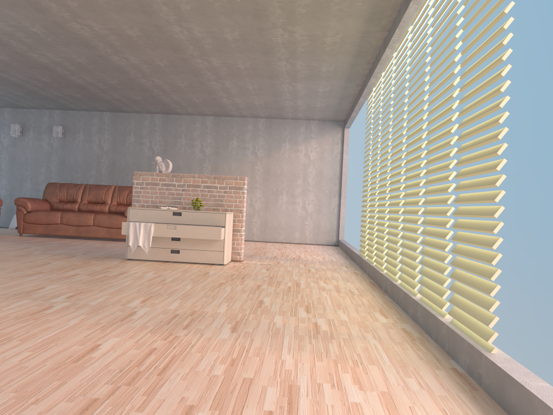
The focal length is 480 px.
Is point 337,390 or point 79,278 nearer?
point 337,390

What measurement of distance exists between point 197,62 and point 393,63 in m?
2.64

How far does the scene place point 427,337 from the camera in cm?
271

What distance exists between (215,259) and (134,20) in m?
2.64

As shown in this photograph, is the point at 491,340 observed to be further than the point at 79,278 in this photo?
No

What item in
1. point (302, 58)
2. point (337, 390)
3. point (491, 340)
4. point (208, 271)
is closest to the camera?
point (337, 390)

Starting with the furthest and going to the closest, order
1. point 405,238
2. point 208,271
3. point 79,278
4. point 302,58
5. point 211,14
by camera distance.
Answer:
point 302,58 → point 208,271 → point 211,14 → point 79,278 → point 405,238

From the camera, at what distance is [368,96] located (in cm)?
677

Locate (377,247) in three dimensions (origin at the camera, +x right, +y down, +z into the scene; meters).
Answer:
(1.04, 0.41, 4.93)

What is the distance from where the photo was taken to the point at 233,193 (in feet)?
19.4

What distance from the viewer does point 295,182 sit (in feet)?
31.3

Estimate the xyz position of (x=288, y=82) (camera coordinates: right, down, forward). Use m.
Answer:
(0.17, -1.76, 6.78)

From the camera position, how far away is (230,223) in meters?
5.65

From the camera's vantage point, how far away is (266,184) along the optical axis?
9.57 meters

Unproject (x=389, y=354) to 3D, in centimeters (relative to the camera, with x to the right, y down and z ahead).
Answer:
(55, 72, 234)

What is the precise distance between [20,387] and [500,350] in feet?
6.14

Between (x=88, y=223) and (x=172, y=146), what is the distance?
2491 millimetres

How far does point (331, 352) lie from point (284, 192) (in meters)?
7.29

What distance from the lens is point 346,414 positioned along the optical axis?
1622 millimetres

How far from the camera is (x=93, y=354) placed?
212 centimetres

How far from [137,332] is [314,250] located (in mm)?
5777

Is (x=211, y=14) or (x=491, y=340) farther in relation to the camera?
(x=211, y=14)

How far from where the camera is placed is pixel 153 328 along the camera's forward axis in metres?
2.60
